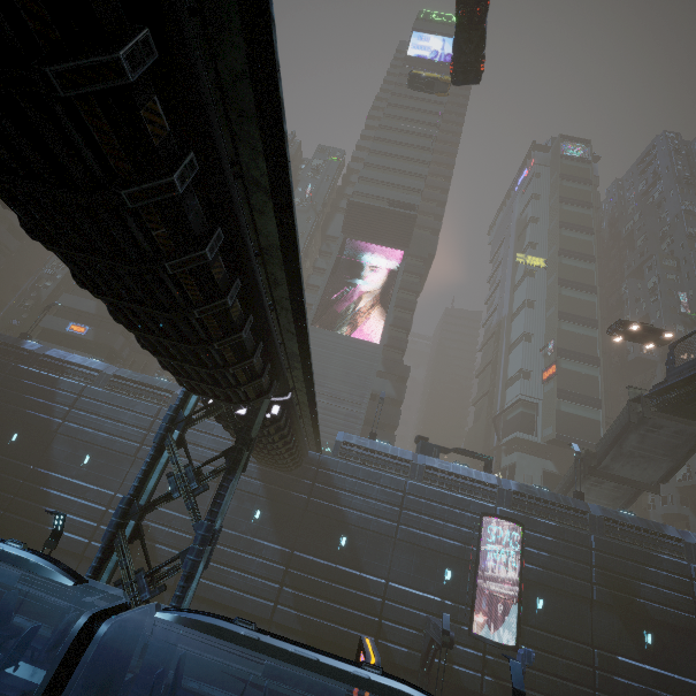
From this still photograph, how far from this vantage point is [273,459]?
20.3 metres

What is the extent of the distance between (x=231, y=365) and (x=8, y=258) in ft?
204

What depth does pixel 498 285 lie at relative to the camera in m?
74.6

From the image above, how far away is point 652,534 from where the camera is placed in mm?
24393

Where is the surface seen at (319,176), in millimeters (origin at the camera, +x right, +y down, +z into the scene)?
(-4429, -26048, 55778)

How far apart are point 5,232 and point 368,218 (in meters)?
49.0

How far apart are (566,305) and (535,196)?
25.9m

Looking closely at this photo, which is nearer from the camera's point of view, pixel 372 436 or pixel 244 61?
pixel 244 61

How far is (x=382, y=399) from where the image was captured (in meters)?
30.4

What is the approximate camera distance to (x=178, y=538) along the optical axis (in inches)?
889

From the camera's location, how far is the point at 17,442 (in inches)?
982

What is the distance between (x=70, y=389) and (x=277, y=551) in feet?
61.9

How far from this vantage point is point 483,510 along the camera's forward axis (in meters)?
24.1

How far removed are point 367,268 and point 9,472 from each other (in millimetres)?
55017

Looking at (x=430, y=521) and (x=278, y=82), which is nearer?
(x=278, y=82)

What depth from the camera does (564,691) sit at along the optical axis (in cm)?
2008

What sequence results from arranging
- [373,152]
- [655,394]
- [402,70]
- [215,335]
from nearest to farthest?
[215,335] < [655,394] < [373,152] < [402,70]

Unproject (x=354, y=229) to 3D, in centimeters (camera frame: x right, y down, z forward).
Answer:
(86, -1570, 4872)

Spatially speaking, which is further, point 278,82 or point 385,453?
point 385,453

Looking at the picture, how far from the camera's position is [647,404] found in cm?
2477

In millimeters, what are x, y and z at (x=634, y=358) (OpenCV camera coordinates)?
(42615, 1539, 55232)

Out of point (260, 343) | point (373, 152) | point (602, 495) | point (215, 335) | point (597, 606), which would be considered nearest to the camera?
point (215, 335)

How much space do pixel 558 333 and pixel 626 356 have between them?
52.9ft
